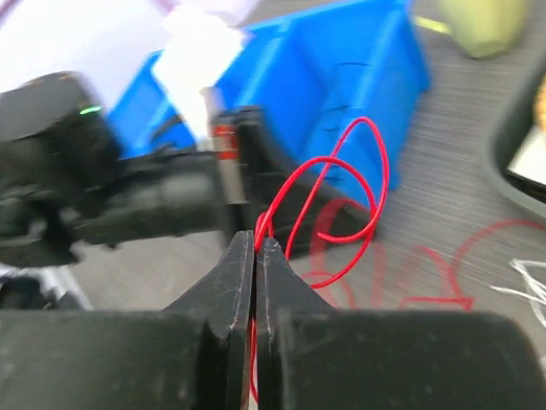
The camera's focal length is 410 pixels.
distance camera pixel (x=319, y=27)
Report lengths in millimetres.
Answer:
The camera is 482 mm from pixel (x=319, y=27).
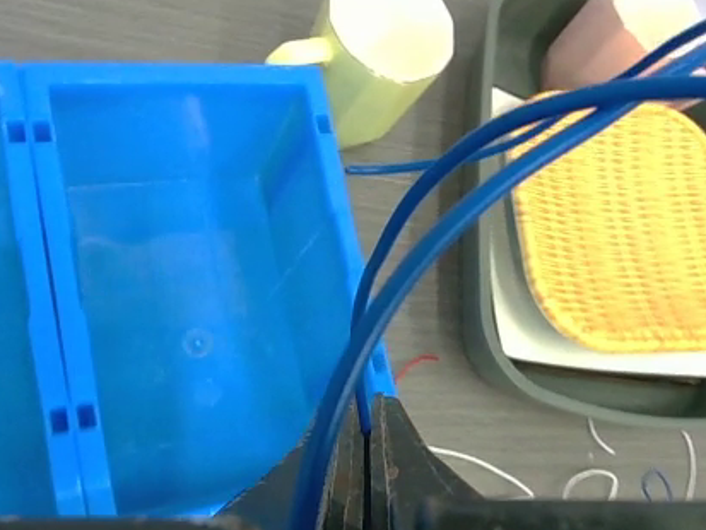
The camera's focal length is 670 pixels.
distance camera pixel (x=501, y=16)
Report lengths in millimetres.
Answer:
The camera is 548 mm from pixel (x=501, y=16).
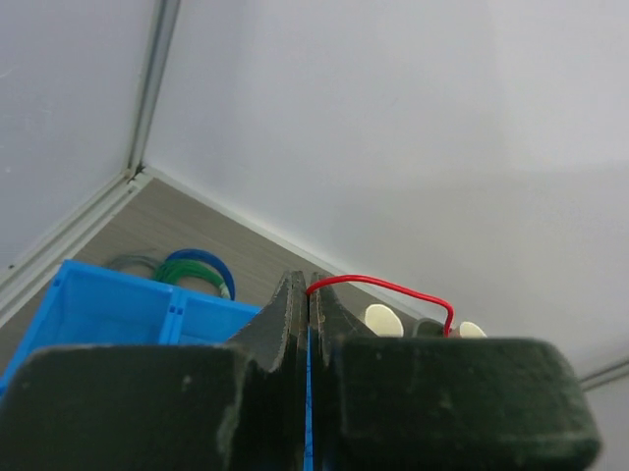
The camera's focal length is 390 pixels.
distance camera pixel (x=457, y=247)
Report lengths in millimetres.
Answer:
The camera is 798 mm from pixel (x=457, y=247).
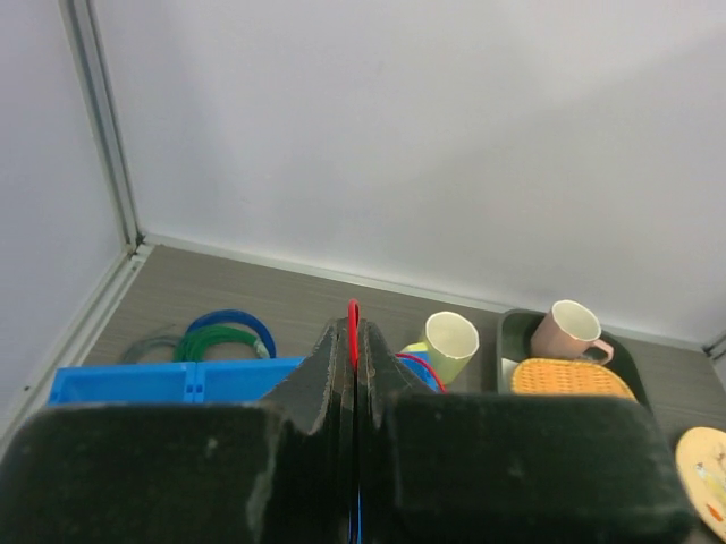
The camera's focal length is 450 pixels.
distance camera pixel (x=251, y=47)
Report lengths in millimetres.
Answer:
The camera is 590 mm from pixel (x=251, y=47).
